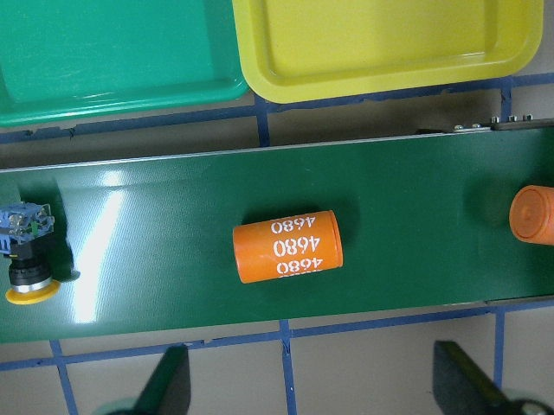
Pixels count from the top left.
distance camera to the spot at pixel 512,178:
33.4 centimetres
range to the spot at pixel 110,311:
34.7 centimetres
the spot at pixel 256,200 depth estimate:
32.9 centimetres
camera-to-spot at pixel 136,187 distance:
32.3 centimetres
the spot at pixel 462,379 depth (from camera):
12.1 centimetres
